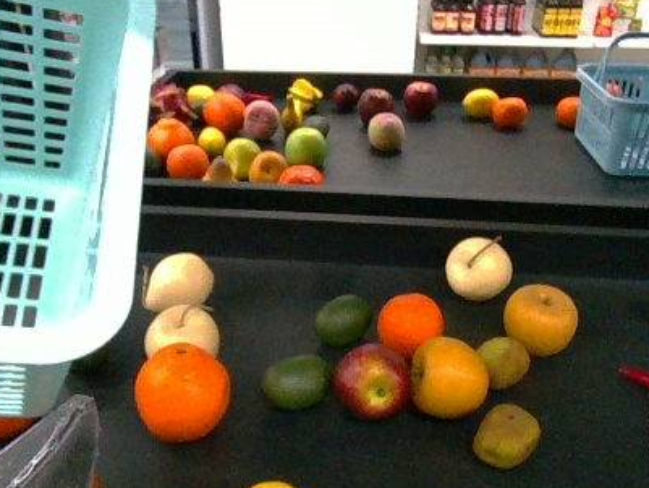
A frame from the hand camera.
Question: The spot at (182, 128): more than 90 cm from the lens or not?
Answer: Yes

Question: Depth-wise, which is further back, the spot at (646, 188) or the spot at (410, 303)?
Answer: The spot at (646, 188)

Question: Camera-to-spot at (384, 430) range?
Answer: 66.7 cm

